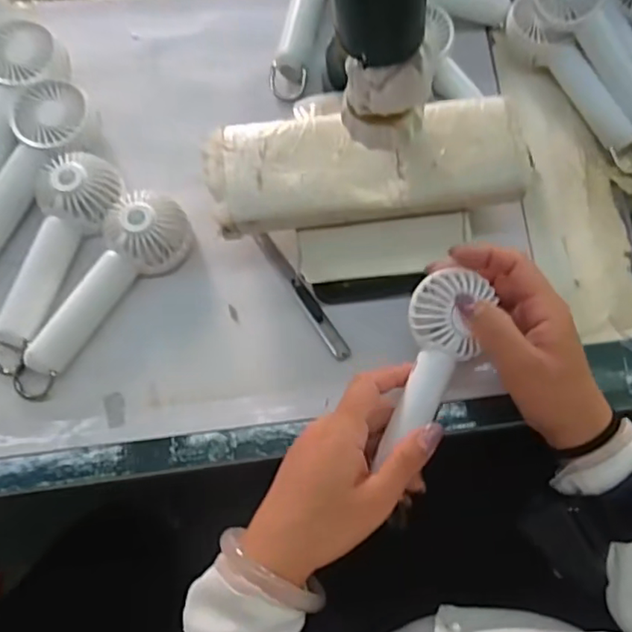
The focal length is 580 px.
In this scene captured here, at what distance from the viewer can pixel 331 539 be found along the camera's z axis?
0.314 m

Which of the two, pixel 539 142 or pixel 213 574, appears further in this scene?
pixel 539 142

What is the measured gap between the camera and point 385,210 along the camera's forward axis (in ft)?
1.306

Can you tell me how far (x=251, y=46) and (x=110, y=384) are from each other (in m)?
0.307

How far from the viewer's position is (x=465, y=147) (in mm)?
395

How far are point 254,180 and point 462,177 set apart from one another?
5.52 inches

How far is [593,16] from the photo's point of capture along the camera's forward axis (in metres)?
0.436

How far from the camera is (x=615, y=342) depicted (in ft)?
1.274

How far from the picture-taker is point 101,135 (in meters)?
0.498

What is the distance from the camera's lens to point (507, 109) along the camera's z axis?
1.324 ft

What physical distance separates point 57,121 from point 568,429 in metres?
0.423

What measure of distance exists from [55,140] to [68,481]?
247 mm

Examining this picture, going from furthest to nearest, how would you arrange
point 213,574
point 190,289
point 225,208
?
point 190,289, point 225,208, point 213,574

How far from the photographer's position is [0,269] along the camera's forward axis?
1.522 ft

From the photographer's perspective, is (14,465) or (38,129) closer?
(14,465)

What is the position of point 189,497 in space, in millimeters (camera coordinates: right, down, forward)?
(-162, 245, 784)

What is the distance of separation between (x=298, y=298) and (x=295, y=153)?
99mm

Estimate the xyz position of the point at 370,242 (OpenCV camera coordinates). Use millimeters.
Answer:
(41, -48, 403)

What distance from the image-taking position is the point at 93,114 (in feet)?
1.576

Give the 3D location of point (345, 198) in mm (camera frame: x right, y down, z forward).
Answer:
(23, -76, 398)

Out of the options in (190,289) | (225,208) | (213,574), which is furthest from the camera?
(190,289)

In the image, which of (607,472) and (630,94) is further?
(630,94)

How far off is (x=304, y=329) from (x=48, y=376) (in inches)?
6.83
